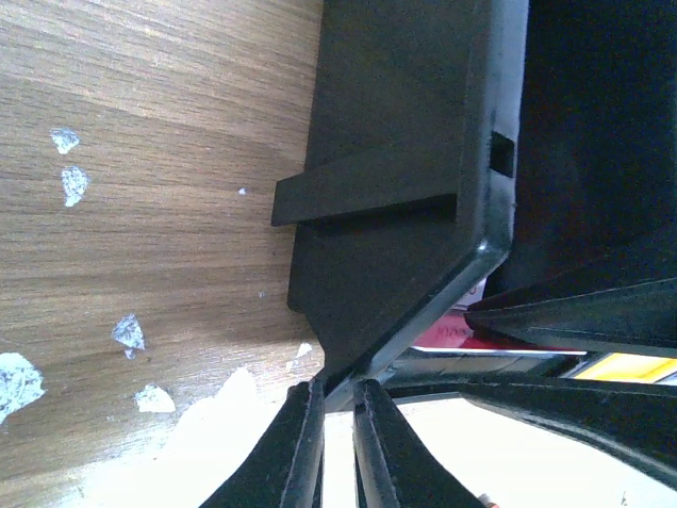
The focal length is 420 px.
please estimate depth for point [79, 195]
(Unit: cm)
=> 10.1
How far is point [572, 339] from me, looking through this camera in cm?
=> 11.7
Can you estimate how far point [488, 101] is from point [79, 195] in cm?
=> 9.4
Which one's nearer, point [132, 144] or point [488, 101]?
=> point [488, 101]
For this image, determine the depth of point [298, 416]. (Unit: cm)
=> 7.4
What's the depth to point [127, 25] in cm?
=> 10.9
Straight-line distance, point [127, 25] to point [572, 339] in cm?
=> 14.8
What's the z-distance of point [438, 95] from the camera in cm?
=> 8.5
